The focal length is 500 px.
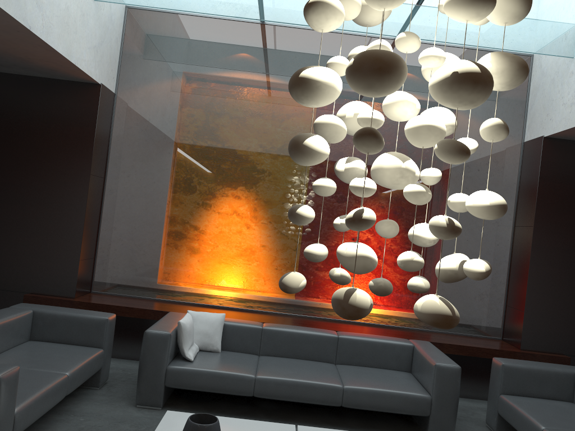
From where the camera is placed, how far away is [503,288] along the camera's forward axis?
603cm

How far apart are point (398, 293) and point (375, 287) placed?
15.2 ft

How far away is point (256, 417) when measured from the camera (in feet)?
14.1

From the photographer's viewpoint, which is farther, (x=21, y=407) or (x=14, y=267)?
(x=14, y=267)

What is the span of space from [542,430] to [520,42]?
3708 mm

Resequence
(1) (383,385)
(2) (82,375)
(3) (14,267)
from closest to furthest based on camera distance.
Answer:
(2) (82,375)
(1) (383,385)
(3) (14,267)

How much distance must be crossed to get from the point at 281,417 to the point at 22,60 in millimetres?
4235

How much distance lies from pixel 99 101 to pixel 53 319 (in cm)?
243

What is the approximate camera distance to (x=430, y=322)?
1229 mm

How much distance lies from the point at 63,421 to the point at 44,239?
2368 millimetres

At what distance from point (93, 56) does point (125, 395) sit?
3.45 m

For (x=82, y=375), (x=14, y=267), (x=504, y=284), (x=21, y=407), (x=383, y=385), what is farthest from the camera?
(x=504, y=284)

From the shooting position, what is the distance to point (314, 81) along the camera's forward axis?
1.35 meters

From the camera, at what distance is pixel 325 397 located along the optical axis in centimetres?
421

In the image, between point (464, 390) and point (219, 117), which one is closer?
point (464, 390)

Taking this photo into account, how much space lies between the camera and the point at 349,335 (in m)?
4.95

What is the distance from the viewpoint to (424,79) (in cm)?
606

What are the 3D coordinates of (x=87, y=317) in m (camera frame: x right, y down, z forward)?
(-1.81, 0.93, 4.51)

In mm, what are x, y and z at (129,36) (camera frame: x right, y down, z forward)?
(-1914, -2166, 6031)

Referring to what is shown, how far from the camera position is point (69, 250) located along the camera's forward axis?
5.51 metres

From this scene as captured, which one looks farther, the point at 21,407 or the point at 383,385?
the point at 383,385

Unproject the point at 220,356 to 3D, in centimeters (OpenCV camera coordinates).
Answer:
(-63, 131, 465)

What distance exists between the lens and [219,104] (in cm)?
603
